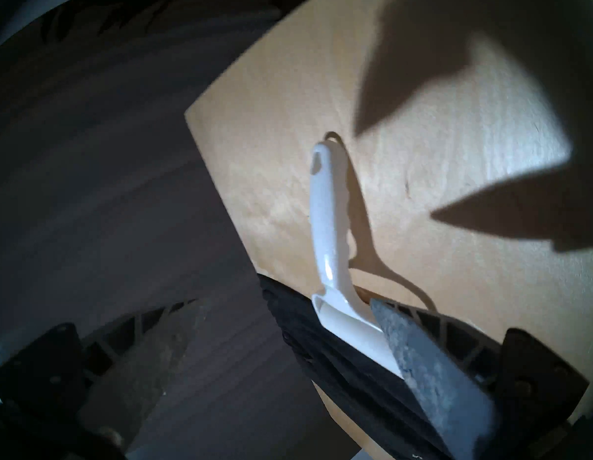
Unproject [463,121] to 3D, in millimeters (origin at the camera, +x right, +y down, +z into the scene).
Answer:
(75, -48, 97)

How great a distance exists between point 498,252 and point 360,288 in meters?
0.140

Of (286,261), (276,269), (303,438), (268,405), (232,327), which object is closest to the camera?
(286,261)

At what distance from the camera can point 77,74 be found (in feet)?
2.060

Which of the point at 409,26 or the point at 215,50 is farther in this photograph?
the point at 215,50

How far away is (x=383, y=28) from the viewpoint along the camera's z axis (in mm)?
100

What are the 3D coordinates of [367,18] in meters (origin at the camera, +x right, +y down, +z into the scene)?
(0.035, -0.104, 0.103)

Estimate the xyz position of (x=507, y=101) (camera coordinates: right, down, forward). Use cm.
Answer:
(8.4, -5.1, 7.8)

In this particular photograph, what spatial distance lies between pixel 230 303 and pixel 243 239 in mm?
901

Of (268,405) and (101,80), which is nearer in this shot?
(101,80)

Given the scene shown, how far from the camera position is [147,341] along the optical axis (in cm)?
6.6

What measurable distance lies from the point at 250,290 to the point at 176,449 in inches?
47.50

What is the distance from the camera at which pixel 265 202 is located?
0.317 metres

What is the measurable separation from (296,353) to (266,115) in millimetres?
634

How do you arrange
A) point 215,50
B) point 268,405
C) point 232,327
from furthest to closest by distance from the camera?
point 268,405
point 232,327
point 215,50

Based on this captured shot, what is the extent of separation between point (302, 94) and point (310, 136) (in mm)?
31

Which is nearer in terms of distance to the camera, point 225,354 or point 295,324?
point 295,324

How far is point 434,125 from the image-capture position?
10.9 centimetres

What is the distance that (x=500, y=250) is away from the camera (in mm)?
111

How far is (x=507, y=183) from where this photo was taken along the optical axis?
0.309 feet

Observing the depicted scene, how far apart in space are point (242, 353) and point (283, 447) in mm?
1413

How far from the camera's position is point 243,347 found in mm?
1372

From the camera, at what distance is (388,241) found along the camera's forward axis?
0.175 metres
